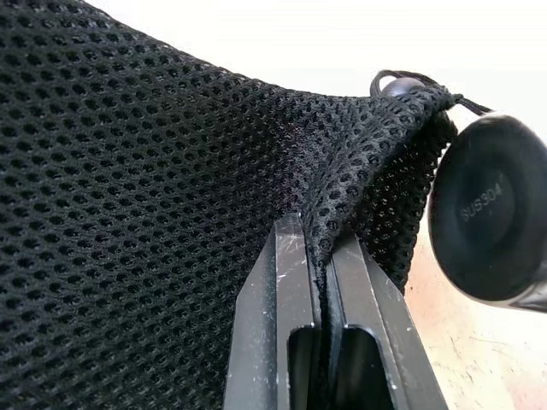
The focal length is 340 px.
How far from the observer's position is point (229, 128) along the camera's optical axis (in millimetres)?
104

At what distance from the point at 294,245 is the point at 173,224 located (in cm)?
4.0

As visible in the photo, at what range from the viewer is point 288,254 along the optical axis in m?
0.069

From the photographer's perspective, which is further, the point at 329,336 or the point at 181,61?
the point at 181,61

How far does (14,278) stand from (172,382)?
4.4 centimetres

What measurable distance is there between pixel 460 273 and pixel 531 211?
0.075ft

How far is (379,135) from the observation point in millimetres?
80

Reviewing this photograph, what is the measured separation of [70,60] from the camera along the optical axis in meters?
0.082

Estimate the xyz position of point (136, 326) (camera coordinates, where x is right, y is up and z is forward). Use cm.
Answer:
(-3.4, -3.0, 8.3)

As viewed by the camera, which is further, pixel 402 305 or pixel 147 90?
pixel 147 90

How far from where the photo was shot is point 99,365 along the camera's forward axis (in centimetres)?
7.7

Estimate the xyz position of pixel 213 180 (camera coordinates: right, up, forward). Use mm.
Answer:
(-18, 8, 101)

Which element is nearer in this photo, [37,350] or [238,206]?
[37,350]

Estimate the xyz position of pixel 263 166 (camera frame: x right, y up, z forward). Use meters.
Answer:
(-0.003, 0.013, 0.110)

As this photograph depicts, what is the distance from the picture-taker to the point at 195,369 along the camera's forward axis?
87 millimetres

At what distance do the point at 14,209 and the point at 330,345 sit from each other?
77 mm

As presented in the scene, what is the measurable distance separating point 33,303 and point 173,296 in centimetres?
3.1

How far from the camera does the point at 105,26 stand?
0.283ft

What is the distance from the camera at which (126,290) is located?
0.274 feet

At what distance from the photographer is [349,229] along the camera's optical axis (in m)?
0.075

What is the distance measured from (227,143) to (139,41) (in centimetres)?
3.6
